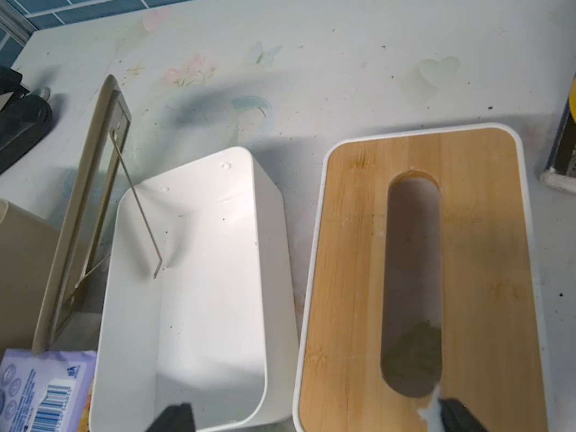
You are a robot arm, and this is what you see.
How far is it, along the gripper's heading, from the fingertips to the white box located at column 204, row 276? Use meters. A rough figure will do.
roughly 0.20 m

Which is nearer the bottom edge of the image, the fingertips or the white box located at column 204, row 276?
the fingertips

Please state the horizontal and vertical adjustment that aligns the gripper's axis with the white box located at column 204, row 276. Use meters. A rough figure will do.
left by 0.09 m and down by 0.10 m

